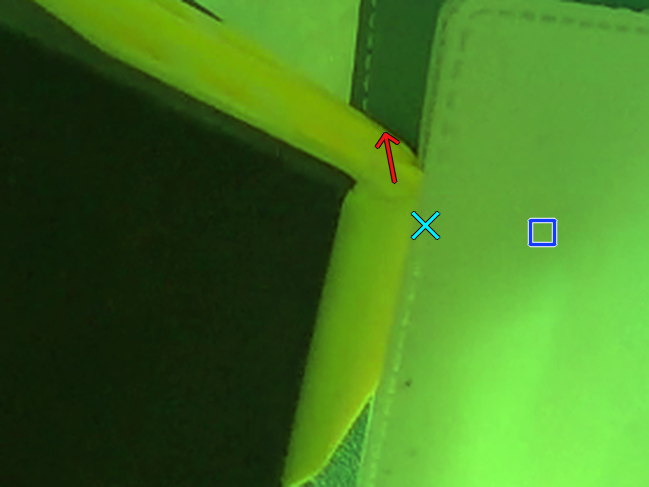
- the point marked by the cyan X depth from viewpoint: 12.7 cm
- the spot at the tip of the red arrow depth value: 12.7 cm
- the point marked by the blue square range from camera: 11.8 cm
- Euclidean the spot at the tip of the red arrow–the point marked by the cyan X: 1.4 cm
